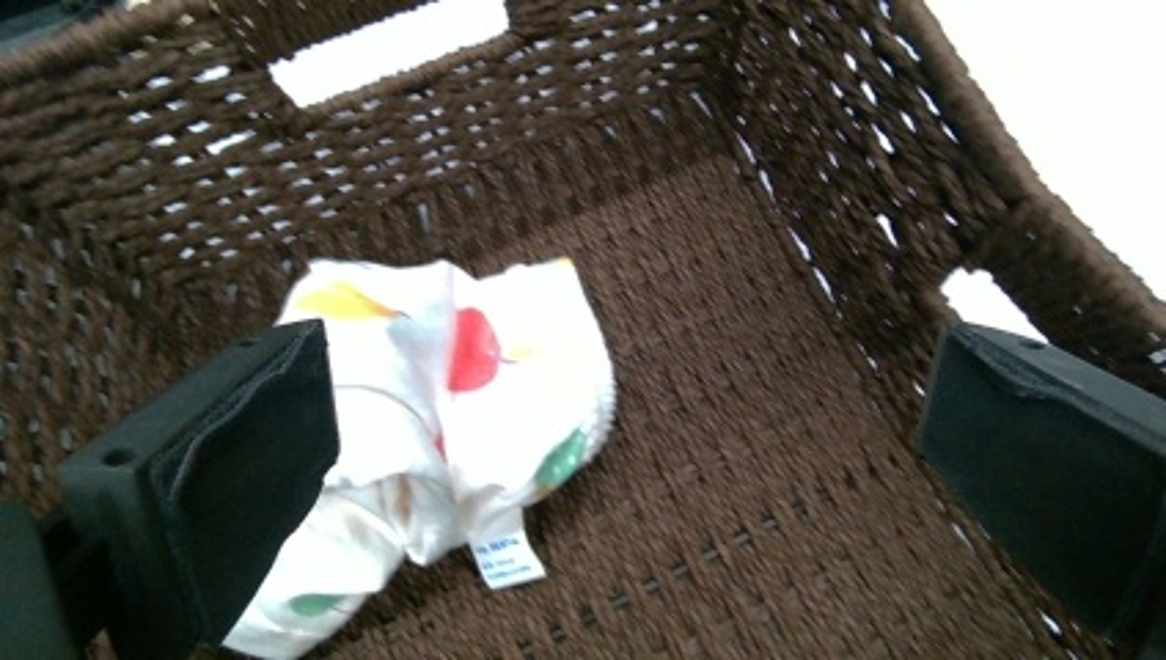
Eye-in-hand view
Is the small white label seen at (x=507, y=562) narrow enough relative to a 0.8 cm gripper opening? Return JSON.
Answer:
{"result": false}
Hey, in this wrist-cam shot, is the cloth seen at (x=474, y=378) down or up from the small white label? Return JSON.
Answer:
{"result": "up"}
